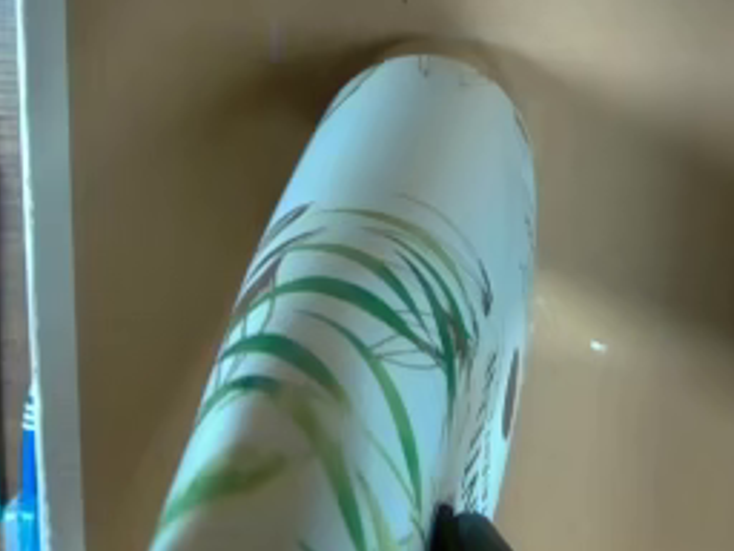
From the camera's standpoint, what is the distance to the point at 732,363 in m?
0.233

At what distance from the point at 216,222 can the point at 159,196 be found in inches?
1.12

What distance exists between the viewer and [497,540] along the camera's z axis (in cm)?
8.4

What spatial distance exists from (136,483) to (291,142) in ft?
0.333

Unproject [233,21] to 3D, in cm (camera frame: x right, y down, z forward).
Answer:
(-3.3, -6.3, 22.8)

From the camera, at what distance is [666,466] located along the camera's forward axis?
0.244 metres

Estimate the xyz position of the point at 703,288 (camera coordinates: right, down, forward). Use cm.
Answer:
(8.4, 0.3, 23.1)

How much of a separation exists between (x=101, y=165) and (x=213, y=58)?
2.00 inches

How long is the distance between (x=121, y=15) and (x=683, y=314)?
0.496 feet

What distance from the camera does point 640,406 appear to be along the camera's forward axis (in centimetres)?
24.3

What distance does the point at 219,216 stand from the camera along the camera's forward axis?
9.16 inches

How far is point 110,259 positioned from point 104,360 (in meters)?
0.020

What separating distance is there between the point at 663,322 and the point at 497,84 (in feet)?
0.241

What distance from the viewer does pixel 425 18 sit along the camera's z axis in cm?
23.8

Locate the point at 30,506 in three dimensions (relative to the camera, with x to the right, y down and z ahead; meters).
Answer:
(-0.108, 0.073, 0.304)

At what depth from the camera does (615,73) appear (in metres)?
0.226

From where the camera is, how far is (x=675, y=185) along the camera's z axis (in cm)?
22.7

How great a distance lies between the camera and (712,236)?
0.227 meters
